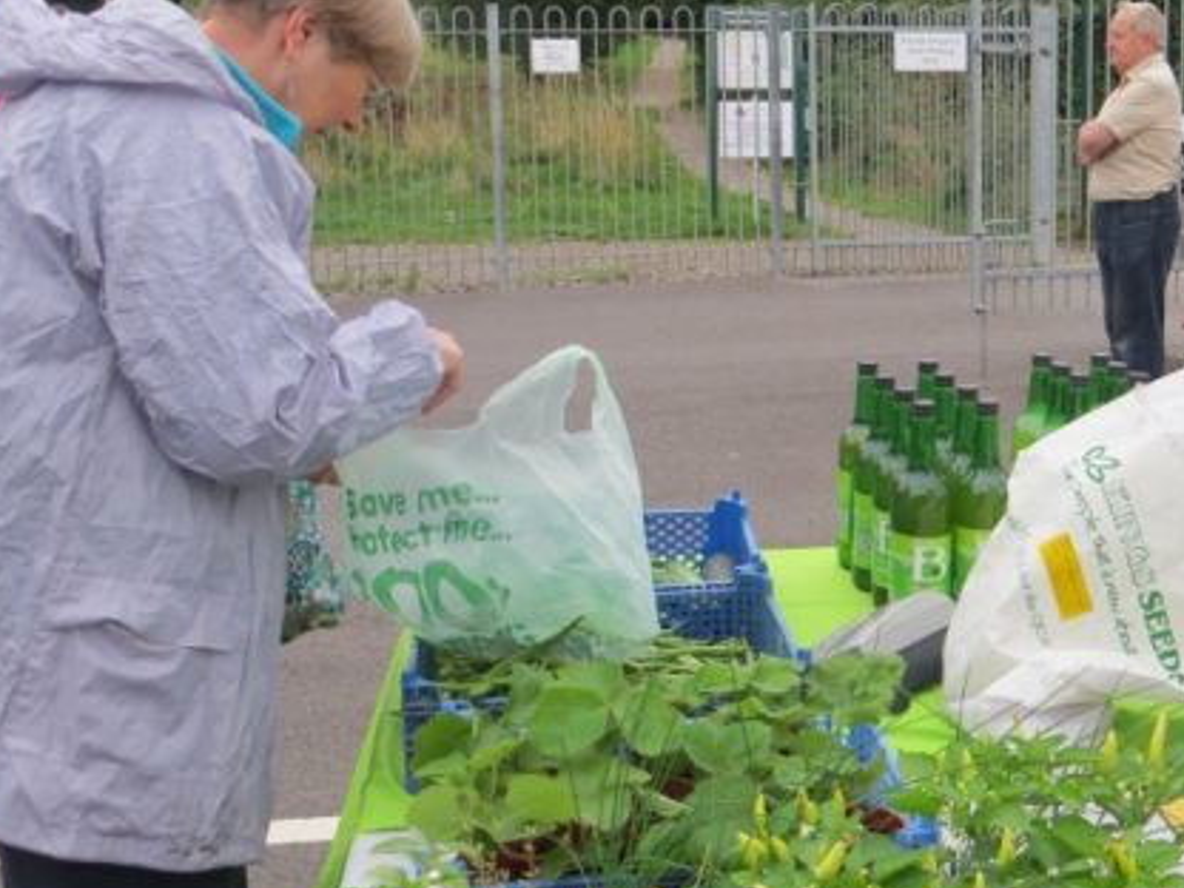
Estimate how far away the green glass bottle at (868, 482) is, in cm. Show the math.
Edges: (880, 375), (856, 587)
Actual span ≈ 32.7 cm
Span in pixels = √((880 - 856)² + (587 - 375)²) = 213 px
Focal length ≈ 1660 px
Distance from the camera = focal length · actual span / span in pixels = 1660 · 32.7 / 213 = 254.8 cm
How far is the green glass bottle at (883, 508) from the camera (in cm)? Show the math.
Edges: (895, 389), (872, 600)
Actual span ≈ 31.4 cm
Span in pixels = √((895 - 872)² + (600 - 389)²) = 212 px
Distance from the camera = focal length · actual span / span in pixels = 1660 · 31.4 / 212 = 245.9 cm
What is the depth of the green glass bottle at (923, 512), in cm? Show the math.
Edges: (918, 399), (918, 592)
Actual span ≈ 27.3 cm
Span in pixels = 592 - 399 = 193 px
Distance from the camera = focal length · actual span / span in pixels = 1660 · 27.3 / 193 = 234.8 cm
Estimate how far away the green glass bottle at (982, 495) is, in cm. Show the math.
Edges: (998, 405), (952, 588)
Actual span ≈ 27.0 cm
Span in pixels = √((998 - 952)² + (588 - 405)²) = 189 px
Distance from the camera = focal length · actual span / span in pixels = 1660 · 27.0 / 189 = 237.1 cm
